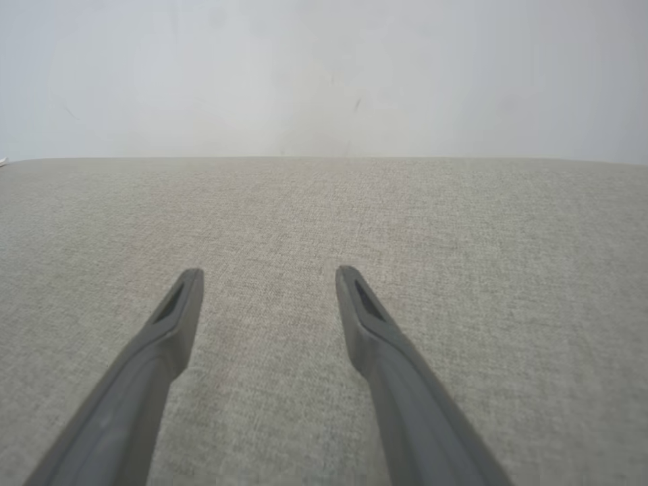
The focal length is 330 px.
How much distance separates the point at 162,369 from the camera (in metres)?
0.070

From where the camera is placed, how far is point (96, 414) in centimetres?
5.3

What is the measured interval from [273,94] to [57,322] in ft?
1.407

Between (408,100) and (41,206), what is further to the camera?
(408,100)

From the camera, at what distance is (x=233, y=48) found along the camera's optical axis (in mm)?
442

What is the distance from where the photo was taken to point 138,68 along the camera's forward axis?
1.616ft

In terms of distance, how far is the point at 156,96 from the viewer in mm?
512

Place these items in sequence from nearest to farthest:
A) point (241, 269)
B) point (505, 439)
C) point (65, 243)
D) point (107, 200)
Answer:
point (505, 439), point (241, 269), point (65, 243), point (107, 200)

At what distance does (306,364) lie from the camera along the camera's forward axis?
0.101 m

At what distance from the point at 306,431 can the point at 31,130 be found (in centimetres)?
89.1

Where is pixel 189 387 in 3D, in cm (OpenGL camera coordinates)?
(-4.1, -4.4, -9.5)

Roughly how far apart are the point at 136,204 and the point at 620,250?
251 mm

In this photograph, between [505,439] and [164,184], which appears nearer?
[505,439]

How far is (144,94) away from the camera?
1.696 ft

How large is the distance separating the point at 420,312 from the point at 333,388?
0.135 feet

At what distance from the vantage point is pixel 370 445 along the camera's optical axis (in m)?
0.083

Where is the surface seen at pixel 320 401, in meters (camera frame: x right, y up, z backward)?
(-0.001, -0.044, -0.092)

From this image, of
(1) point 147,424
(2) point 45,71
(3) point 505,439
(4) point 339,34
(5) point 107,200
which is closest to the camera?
(1) point 147,424

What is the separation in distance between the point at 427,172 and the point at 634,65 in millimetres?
313

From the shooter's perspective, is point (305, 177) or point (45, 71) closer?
point (305, 177)

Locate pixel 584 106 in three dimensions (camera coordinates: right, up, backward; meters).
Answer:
(0.286, 0.150, -0.390)

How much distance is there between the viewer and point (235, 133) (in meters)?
0.515

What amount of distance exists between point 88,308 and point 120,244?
48 millimetres
